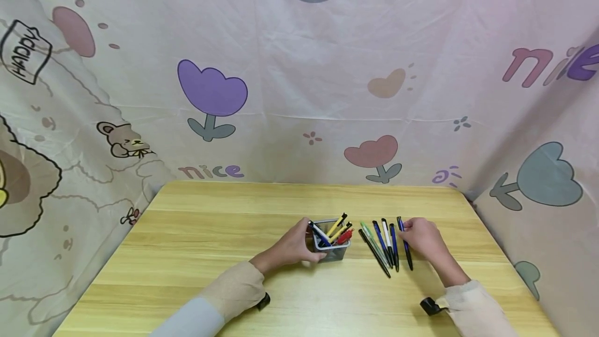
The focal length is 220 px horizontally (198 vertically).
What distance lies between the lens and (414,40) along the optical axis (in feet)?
1.310

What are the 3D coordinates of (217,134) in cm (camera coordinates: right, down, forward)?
(-23.2, -9.6, 57.2)

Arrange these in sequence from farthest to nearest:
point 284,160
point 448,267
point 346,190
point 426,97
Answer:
point 346,190, point 284,160, point 426,97, point 448,267

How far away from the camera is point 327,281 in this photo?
1.661ft

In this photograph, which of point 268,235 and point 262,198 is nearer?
point 268,235

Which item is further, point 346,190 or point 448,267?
point 346,190

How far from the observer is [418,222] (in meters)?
0.500

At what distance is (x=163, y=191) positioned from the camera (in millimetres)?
696

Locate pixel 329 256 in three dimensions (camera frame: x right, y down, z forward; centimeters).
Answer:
(6.2, 24.7, 54.2)

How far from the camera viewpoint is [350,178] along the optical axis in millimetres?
716

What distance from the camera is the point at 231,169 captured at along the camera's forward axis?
2.253 feet

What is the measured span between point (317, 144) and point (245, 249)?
358mm

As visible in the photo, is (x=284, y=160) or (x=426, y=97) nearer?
(x=426, y=97)

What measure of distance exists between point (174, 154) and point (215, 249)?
325 millimetres

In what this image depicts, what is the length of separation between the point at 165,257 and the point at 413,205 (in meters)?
0.713

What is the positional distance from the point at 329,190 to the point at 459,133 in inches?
16.10

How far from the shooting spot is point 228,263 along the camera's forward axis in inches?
20.78

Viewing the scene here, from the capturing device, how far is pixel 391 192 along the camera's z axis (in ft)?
2.383

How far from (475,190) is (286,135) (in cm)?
63.3

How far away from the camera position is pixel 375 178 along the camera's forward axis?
0.723 m

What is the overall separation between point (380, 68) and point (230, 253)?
0.583m

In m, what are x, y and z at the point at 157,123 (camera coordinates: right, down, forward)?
(-0.367, -0.121, 0.536)

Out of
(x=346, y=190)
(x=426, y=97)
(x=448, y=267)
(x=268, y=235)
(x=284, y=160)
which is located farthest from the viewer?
(x=346, y=190)
